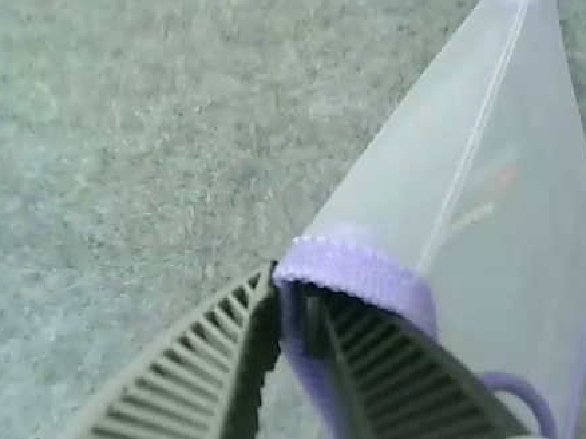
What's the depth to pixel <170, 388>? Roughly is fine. 9 cm
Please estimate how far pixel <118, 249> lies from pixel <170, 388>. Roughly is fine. 19 cm
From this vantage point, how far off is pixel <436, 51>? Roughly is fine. 28 cm
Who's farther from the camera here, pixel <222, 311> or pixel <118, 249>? pixel <118, 249>
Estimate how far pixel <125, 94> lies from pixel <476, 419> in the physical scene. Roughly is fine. 24 cm
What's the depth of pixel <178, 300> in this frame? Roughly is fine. 27 cm
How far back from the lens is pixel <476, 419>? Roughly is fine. 9 cm
